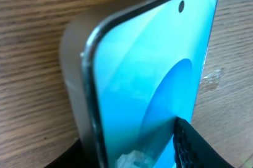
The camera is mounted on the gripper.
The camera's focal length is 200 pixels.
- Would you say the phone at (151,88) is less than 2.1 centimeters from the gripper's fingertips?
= No
